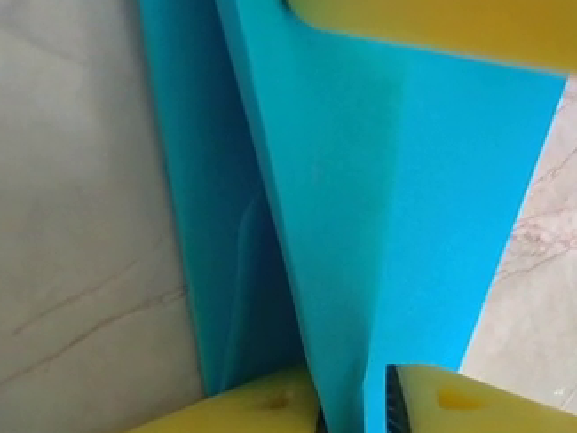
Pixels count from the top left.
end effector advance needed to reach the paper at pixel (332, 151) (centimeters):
0.9
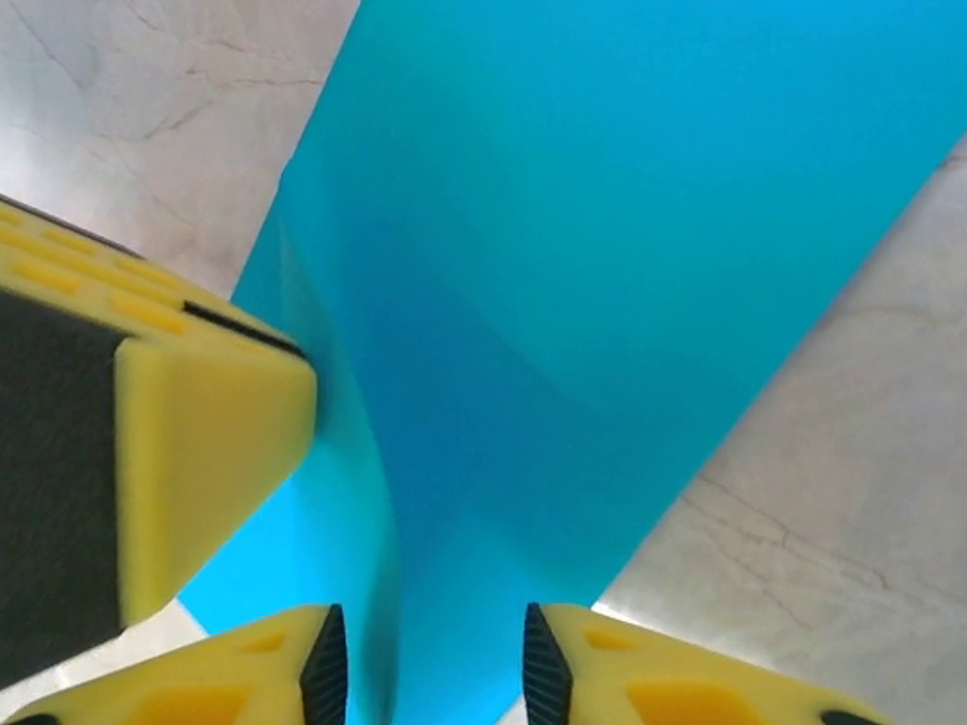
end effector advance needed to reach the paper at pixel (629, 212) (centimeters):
3.9
